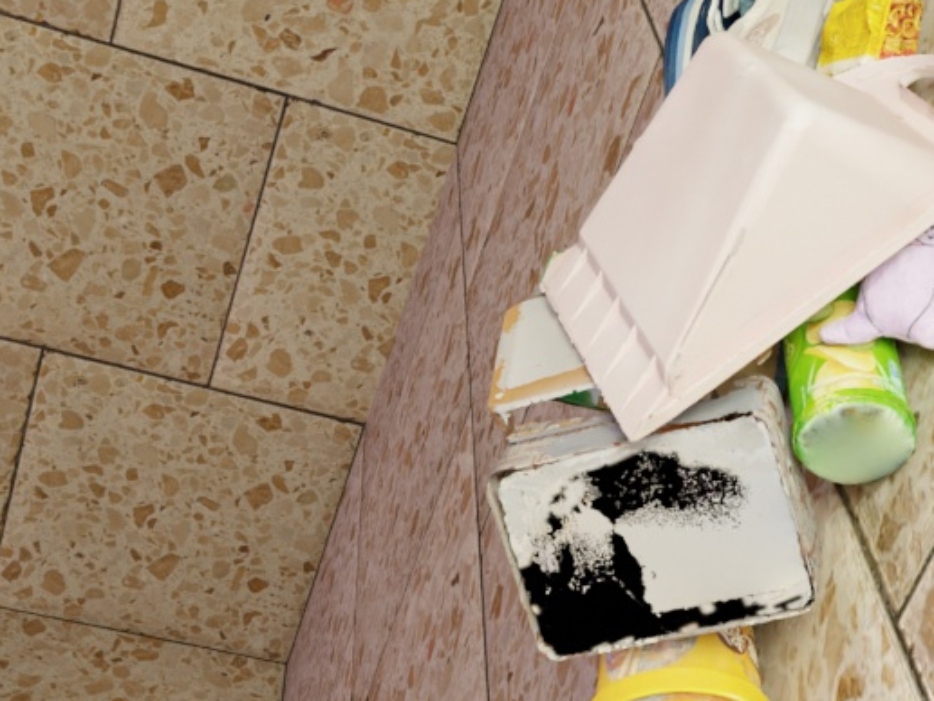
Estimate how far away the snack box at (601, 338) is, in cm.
125.7
